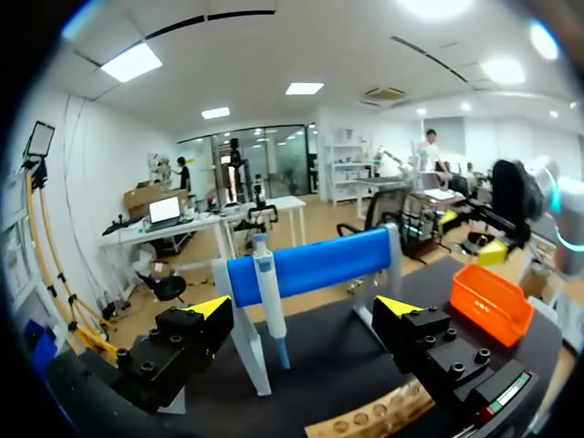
1. What's the z-distance of the blue roll stand @ (x=310, y=263) from the camera, in centimetres? Format: JSON
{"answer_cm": 28}
2. From the camera, how far is the spot at (x=432, y=103), in centimetres? Format: JSON
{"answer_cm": 289}
3. How far back from the lens is the spot at (x=212, y=141), in centimetres? Format: JSON
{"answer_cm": 482}
